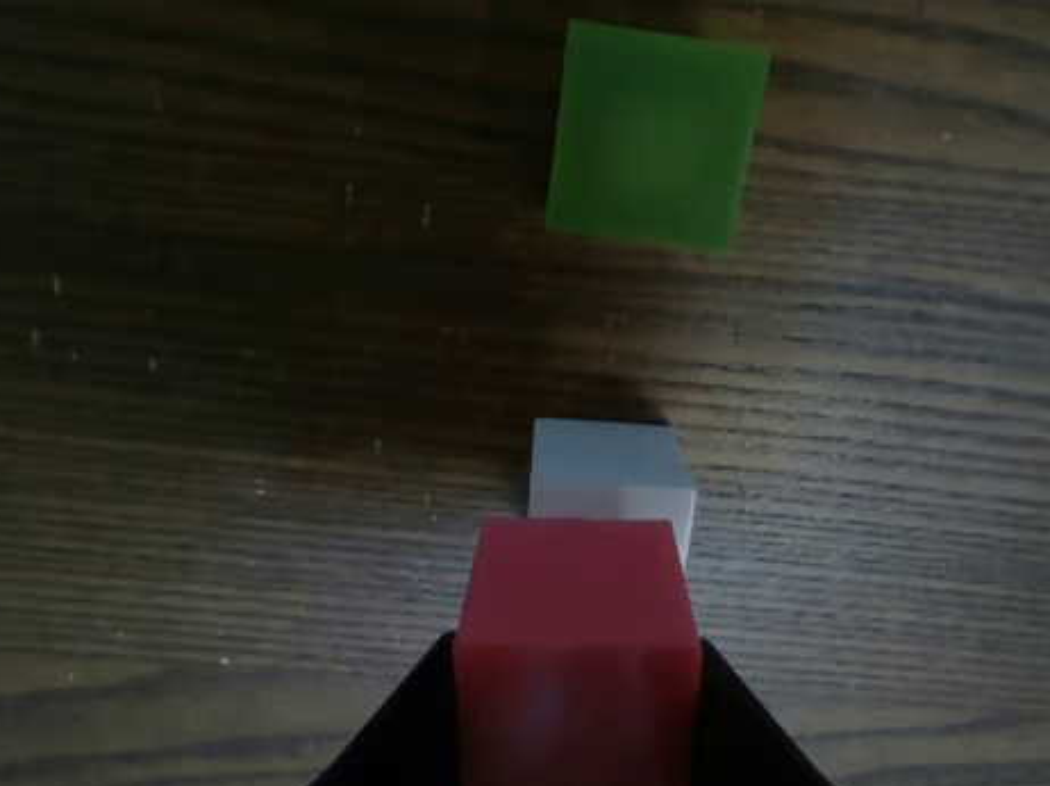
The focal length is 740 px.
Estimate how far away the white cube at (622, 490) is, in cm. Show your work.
Physical size ≈ 2.6 cm
Endpoints: (531, 483), (696, 497)
Apparent size = √((696 − 531)² + (497 − 483)²) = 166 px
Distance from the camera = focal length × physical size / apparent size = 740 × 2.6 / 166 = 11.6 cm
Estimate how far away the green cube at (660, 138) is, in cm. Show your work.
Physical size ≈ 2.6 cm
Endpoints: (557, 124), (751, 152)
Apparent size = √((751 − 557)² + (152 − 124)²) = 196 px
Distance from the camera = focal length × physical size / apparent size = 740 × 2.6 / 196 = 9.8 cm
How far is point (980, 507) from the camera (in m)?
0.14
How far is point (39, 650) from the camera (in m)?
0.15
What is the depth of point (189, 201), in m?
0.12
